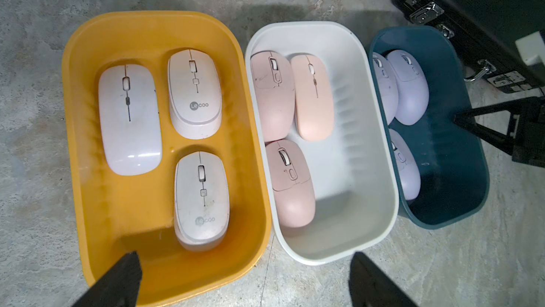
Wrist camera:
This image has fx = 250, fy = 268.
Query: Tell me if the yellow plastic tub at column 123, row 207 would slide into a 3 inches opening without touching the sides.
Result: No
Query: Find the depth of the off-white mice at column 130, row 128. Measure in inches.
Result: I'd estimate 10.1 inches.
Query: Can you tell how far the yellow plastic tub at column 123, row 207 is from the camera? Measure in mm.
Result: The camera is 264 millimetres from the yellow plastic tub at column 123, row 207.
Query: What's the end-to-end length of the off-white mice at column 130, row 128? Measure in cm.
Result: It comes to about 11.0 centimetres.
